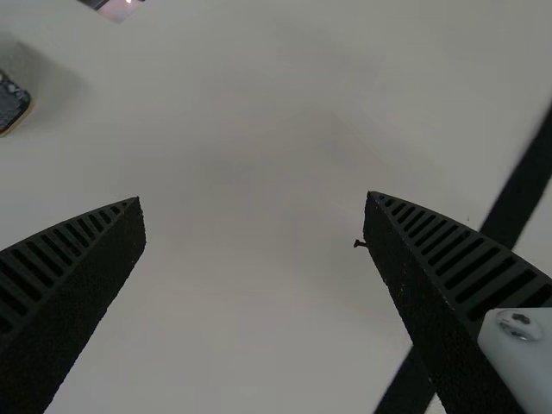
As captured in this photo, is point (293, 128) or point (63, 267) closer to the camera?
point (63, 267)

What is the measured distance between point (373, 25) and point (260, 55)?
107 mm

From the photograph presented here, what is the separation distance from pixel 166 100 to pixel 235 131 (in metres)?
0.07

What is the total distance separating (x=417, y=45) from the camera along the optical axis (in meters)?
0.29

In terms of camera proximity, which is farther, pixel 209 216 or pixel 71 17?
pixel 71 17

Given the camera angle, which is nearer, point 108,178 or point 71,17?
point 108,178

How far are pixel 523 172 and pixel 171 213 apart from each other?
26.5cm

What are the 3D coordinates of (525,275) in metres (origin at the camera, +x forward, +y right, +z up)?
(0.072, 0.053, -0.015)

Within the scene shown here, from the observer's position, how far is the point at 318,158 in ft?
0.86

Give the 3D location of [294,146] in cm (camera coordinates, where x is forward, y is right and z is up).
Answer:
(26.7, 1.4, 4.8)

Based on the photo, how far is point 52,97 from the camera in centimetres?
29.5

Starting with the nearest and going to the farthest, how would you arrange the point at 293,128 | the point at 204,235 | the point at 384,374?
the point at 384,374 → the point at 204,235 → the point at 293,128

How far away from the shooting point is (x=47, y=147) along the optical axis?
0.912 feet

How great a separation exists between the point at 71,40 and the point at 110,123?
0.353 feet

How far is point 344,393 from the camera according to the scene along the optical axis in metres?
0.21

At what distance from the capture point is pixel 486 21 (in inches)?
11.75

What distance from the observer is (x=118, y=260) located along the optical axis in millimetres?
105

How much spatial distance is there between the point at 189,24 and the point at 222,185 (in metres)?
0.17

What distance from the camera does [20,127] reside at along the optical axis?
0.937 feet

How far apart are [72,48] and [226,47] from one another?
0.15m

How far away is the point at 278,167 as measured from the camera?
0.858 ft

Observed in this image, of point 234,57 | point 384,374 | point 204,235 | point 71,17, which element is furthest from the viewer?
point 71,17

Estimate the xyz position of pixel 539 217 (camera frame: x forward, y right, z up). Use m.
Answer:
(0.238, 0.187, -0.008)
